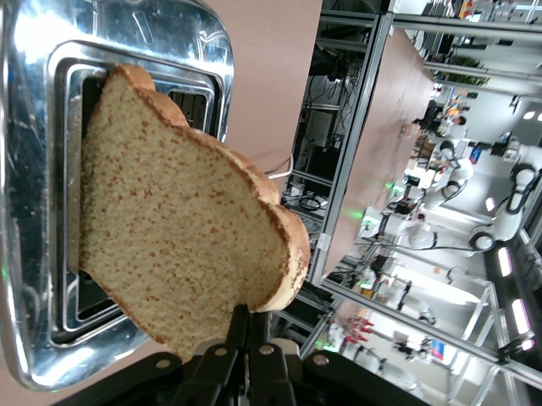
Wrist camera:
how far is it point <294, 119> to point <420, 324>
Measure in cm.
~113.6 centimeters
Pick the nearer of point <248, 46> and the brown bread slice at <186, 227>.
The brown bread slice at <186, 227> is closest.
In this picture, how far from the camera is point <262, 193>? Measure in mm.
Roughly 148 millimeters.
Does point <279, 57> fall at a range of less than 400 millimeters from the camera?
no
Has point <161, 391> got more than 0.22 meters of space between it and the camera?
no
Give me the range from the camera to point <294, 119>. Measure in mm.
I'd estimate 758 millimeters.
